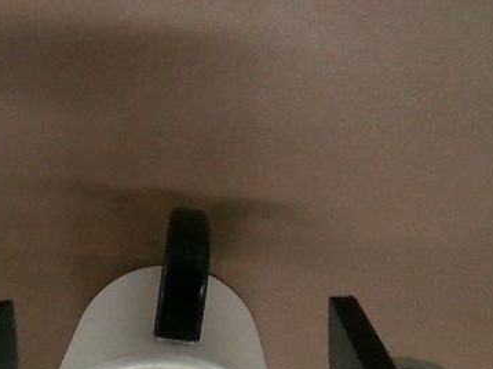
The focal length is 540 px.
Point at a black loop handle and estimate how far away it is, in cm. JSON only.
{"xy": [187, 241], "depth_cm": 18.4}
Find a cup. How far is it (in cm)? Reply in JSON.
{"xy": [137, 357], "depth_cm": 17.8}
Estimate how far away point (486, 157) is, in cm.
25.4
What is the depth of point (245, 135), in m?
0.25
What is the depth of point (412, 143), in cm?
25.3
